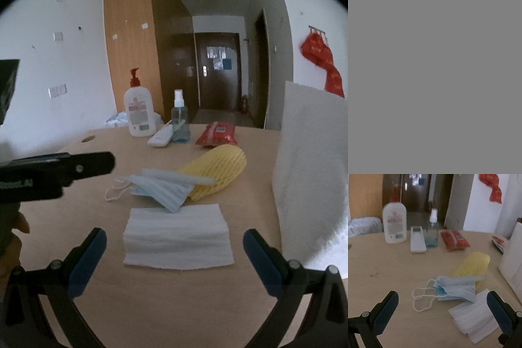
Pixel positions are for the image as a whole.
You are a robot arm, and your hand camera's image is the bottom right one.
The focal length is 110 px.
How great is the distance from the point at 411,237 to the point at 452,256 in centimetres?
16.3

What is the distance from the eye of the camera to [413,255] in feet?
1.029

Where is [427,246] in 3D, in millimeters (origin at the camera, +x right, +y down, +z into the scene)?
(-25, -50, 351)

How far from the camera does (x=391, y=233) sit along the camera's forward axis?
0.327m

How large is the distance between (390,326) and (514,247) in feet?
1.104

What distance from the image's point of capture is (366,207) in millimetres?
1154

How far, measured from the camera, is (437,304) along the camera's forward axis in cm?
19.9

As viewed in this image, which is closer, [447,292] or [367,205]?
[447,292]

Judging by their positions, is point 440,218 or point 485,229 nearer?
point 485,229

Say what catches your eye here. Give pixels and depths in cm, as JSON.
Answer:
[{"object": "beige wooden table", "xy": [373, 265], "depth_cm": 26.5}]

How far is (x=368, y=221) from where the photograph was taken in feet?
3.781

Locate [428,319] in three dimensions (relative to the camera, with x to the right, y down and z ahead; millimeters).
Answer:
(-13, 106, 171)

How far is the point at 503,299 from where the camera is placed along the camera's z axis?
208 millimetres

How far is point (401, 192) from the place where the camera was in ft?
9.924

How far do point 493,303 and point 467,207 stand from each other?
1646 millimetres

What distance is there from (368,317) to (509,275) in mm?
321

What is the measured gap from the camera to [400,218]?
12.10 inches
